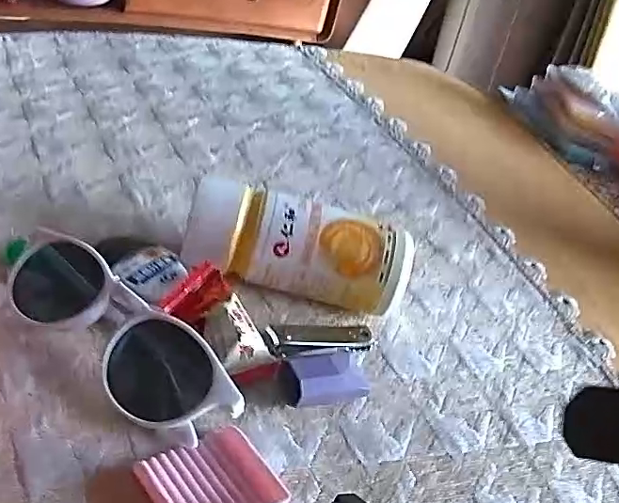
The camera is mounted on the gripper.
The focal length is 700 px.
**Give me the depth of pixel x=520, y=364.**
36.0 centimeters.

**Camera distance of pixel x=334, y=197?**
44.0 centimeters.

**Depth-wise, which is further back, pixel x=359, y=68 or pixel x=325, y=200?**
Pixel x=359, y=68.

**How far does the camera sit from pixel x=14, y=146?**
39.0 centimeters.

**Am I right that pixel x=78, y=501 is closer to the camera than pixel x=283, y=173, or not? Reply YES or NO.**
YES.

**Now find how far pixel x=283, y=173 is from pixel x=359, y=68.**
24.6 centimeters.

